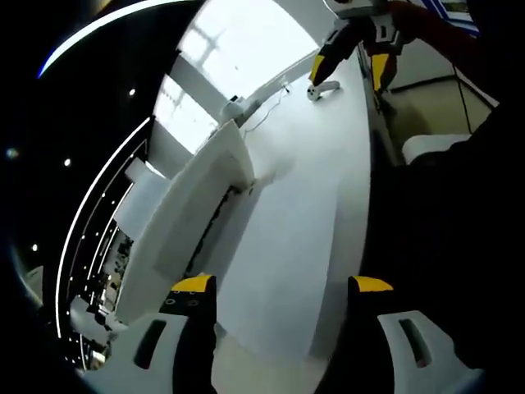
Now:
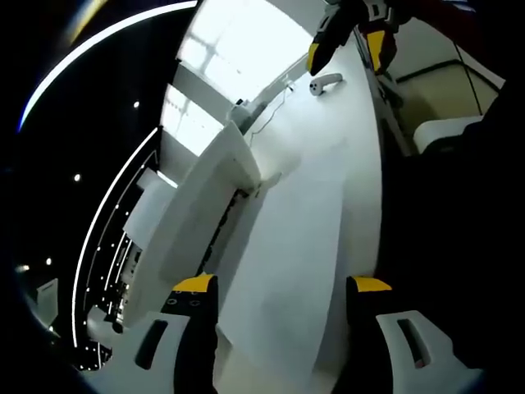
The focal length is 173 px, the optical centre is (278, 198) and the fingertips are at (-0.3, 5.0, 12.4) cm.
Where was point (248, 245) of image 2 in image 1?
[242, 240]
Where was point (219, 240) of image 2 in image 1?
[211, 234]
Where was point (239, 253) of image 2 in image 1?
[232, 247]
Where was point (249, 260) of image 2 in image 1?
[245, 253]
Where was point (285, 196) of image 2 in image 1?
[281, 196]
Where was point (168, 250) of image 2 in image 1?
[163, 245]
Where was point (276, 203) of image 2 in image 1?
[271, 203]
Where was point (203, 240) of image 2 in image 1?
[195, 234]
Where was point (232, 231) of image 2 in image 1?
[225, 225]
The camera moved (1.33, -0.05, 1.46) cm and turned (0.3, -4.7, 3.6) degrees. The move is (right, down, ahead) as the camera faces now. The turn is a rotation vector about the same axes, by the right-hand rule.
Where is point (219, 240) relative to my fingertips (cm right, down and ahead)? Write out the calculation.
In image 1: (211, 234)
Lens distortion: too large to triangulate
Depth by eye ≈ 32.9 cm
Right of the camera ≈ -11.9 cm
Down from the camera ≈ 8.7 cm
From the fingertips = (right, down, depth) − fingertips = (-11.9, 8.7, 32.9) − (-0.3, 5.0, 12.4) = (-11.6, 3.7, 20.5) cm
Would the fingertips close on that exact spot? no
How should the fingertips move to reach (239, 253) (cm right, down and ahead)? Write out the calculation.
In image 1: (232, 247)
Lens distortion: small
Without the rotation = (232, 247) rotated by (-0.3, 4.7, -3.6) degrees = (250, 249)
Parallax in x = 250 − 239 = 11 px
Pixels from centre = 250 − 278 = -28 px
Depth = (focal length × move right − pixels from centre × move ahead) ÷ parallax = (173 × 1.33 − (-28) × 1.46) ÷ 11 = (230.09 − (-40.88)) ÷ 11 = 270.97 ÷ 11 = 24.6 cm
Right of the camera ≈ -5.9 cm
Down from the camera ≈ 8.3 cm
From the fingertips = (right, down, depth) − fingertips = (-5.9, 8.3, 24.6) − (-0.3, 5.0, 12.4) = (-5.6, 3.3, 12.2) cm
Would the fingertips close on that exact spot? no
